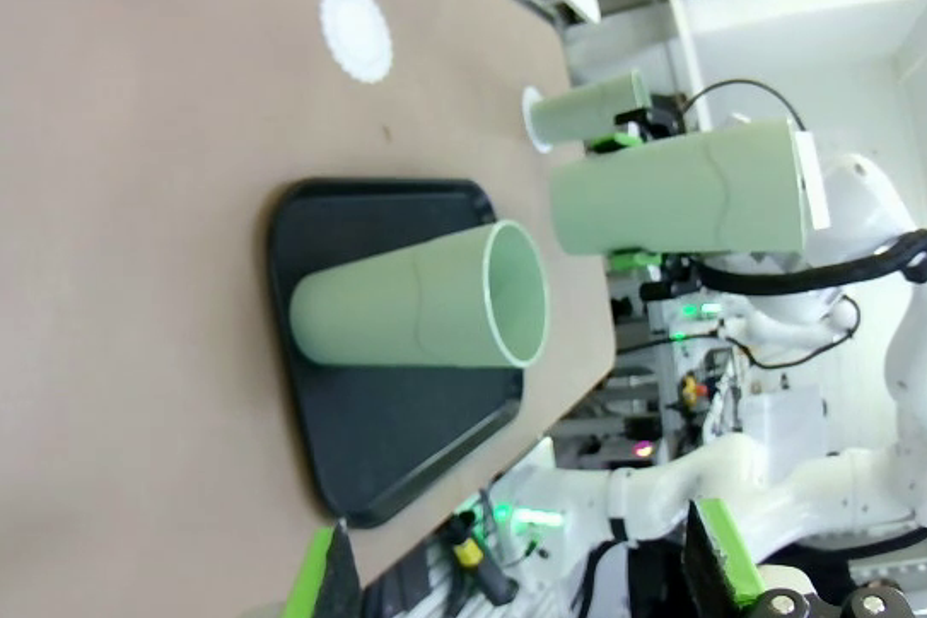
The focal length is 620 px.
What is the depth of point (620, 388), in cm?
252.7
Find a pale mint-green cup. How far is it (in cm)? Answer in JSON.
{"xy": [461, 299], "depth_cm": 33.2}
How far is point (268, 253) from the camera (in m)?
0.40
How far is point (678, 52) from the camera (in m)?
3.39
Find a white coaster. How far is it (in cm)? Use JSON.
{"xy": [354, 26], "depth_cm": 51.0}
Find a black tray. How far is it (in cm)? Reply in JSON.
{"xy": [384, 431], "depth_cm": 49.0}
